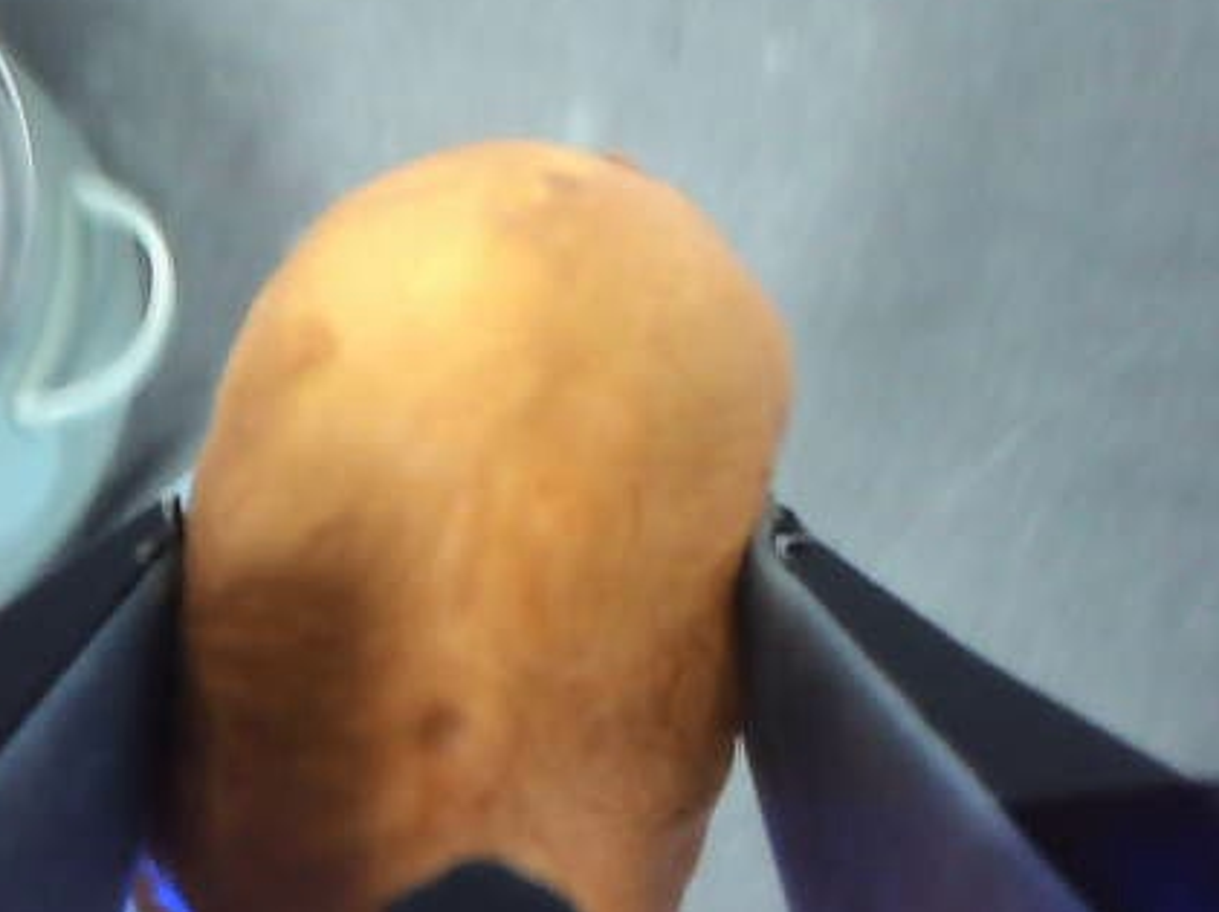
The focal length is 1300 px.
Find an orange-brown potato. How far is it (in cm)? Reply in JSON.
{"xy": [499, 424], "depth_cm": 9.8}
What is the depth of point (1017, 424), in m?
0.475
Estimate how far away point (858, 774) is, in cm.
9.7
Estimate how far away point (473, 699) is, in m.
0.093
